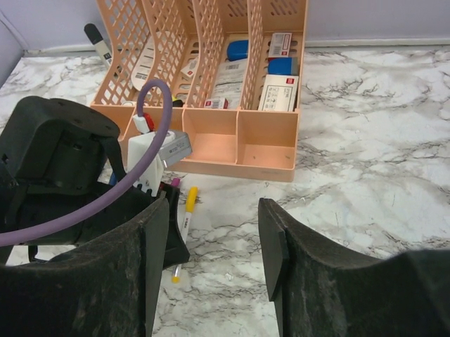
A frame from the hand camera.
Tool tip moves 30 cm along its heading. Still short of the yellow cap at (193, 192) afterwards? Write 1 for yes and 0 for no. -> 0
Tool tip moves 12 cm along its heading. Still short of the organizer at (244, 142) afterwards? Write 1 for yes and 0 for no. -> 1
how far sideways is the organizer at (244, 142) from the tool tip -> 3.9 cm right, more or less.
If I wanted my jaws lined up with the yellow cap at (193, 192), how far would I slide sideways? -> I'd say 4.2 cm left.
